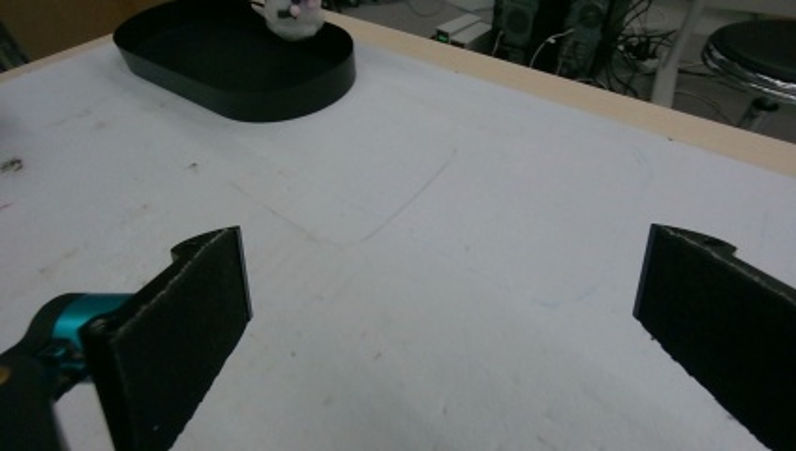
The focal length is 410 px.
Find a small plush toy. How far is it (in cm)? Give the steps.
Location: (288, 23)
Opposite edges: (265, 20), (323, 20)
Size in the image = 323 − 265 = 58 px
Real size ≈ 5.8 cm
Distance from the camera = focal length × real size / size in the image = 410 × 5.8 / 58 = 41.0 cm
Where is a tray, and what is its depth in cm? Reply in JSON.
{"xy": [199, 47], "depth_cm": 47.5}
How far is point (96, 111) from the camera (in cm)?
39.0
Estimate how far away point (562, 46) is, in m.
1.494
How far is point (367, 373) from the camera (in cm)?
20.4
